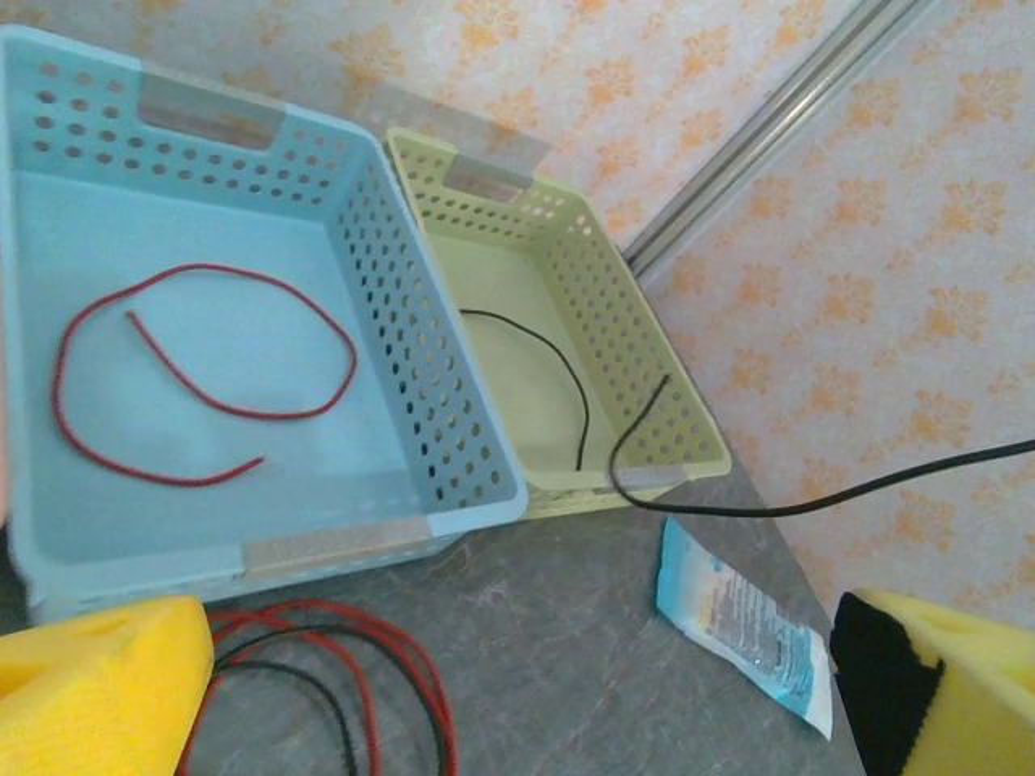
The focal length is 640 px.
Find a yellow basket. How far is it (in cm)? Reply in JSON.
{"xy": [523, 251], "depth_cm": 61.6}
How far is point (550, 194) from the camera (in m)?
0.57
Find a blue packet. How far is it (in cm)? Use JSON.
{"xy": [709, 602], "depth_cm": 47.5}
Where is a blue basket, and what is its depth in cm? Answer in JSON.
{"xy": [141, 168], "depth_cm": 38.6}
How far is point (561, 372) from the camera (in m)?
0.54
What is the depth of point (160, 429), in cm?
31.9
